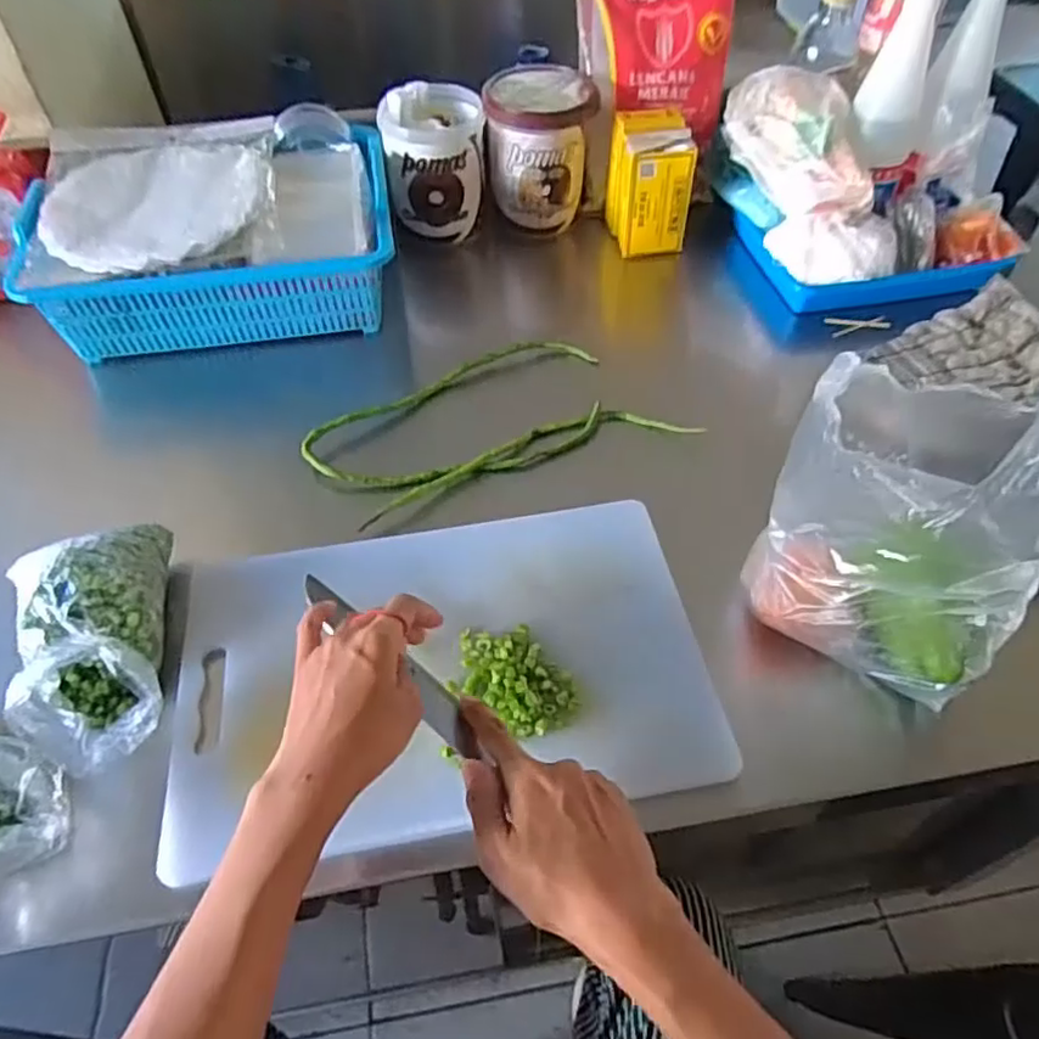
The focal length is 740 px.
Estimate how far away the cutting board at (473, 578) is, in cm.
51.1
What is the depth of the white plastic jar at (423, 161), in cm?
81.8
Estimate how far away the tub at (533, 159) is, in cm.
83.9
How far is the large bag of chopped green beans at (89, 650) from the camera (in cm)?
48.1
